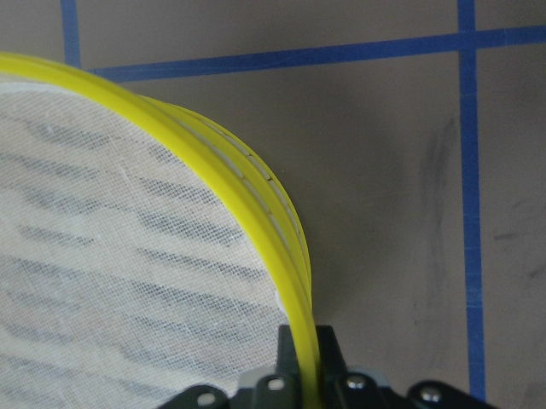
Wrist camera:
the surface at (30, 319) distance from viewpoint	0.173 m.
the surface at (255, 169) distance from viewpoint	0.184 m.
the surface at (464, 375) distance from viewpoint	0.248 m.
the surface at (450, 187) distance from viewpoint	0.239 m.
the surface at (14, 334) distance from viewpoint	0.174 m.
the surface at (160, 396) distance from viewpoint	0.171 m.
